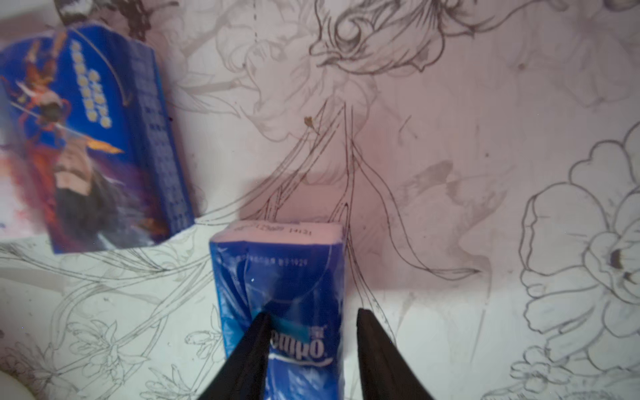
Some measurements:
Operator: Camera-to-spot at (572,40) range?
a. 3.3 inches
b. 2.3 inches
c. 4.8 inches
d. 1.6 inches
Robot: a. 3.3 inches
Operator: Length of the straight line joining the blue Tempo packet at pixel (276,277) and the spot at (462,224)?
a. 3.3 inches
b. 18.0 inches
c. 10.2 inches
d. 5.8 inches
Robot: a. 3.3 inches
Operator: Along the viewing direction, how far away is the blue Tempo packet at pixel (276,277)?
a. 5.7 inches
b. 3.2 inches
Robot: b. 3.2 inches
Operator: Camera distance of the spot at (296,137)?
a. 1.8 inches
b. 5.7 inches
c. 2.7 inches
d. 3.9 inches
Robot: d. 3.9 inches
